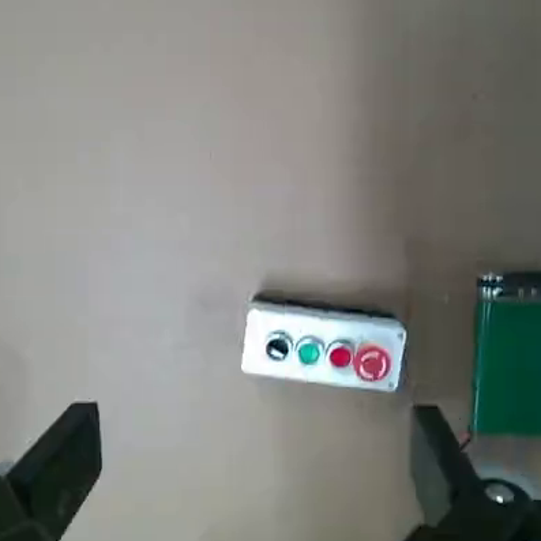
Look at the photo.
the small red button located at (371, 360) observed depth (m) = 0.554
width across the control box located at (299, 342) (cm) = 8.2
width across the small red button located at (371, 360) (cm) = 3.7
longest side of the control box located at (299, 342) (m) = 0.171
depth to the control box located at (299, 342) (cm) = 56.4
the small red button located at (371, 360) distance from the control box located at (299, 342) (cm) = 7.8
